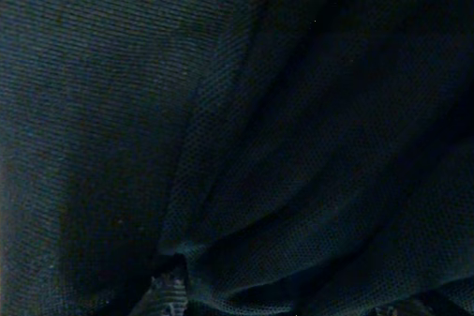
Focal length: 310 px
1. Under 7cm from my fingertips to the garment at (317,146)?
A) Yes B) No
A) Yes
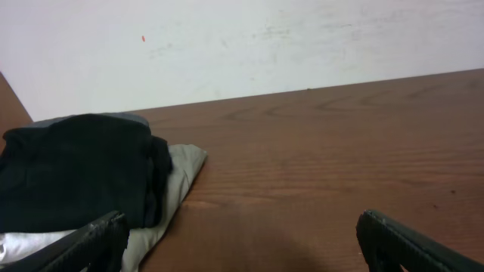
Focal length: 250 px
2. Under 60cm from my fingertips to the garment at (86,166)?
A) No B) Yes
B) Yes
